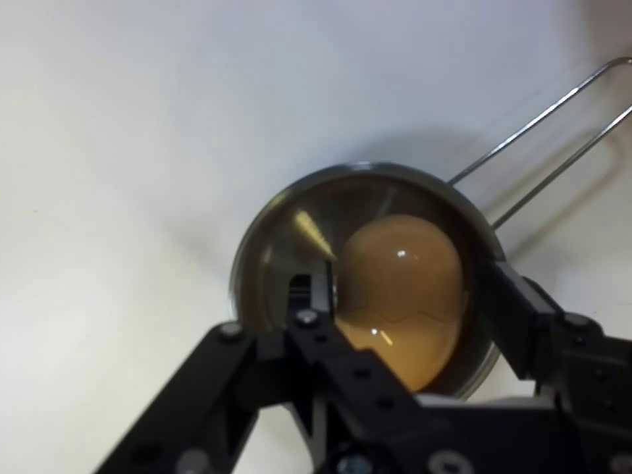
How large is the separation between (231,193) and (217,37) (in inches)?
2.49

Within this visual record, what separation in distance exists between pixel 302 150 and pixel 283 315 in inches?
2.65

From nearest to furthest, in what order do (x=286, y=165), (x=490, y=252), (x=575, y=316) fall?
(x=575, y=316), (x=490, y=252), (x=286, y=165)

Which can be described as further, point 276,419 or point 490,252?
point 276,419

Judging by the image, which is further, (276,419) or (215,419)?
(276,419)

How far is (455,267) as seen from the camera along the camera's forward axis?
0.574 ft

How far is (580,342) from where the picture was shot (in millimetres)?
117

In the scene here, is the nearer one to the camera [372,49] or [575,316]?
[575,316]

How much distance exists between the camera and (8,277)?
223 mm

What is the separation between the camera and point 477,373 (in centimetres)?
18.5

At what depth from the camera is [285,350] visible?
12.0 cm

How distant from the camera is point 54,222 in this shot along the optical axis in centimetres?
21.6

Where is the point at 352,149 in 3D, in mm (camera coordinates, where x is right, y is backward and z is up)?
(15, -196, 35)

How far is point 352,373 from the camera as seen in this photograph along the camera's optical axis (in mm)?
97

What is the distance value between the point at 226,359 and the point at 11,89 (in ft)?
0.579

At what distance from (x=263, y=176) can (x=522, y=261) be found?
0.363 feet

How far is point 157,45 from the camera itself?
200 millimetres

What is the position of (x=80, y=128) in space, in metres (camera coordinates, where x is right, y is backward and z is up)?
(-0.101, -0.208, 0.047)

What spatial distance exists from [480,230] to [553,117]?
0.053 meters

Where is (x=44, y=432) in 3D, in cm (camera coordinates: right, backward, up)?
(-13.0, -23.2, -9.4)

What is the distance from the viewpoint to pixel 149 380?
0.221m

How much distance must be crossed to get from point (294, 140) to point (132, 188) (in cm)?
7.4

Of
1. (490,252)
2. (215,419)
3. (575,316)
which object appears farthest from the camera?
(490,252)
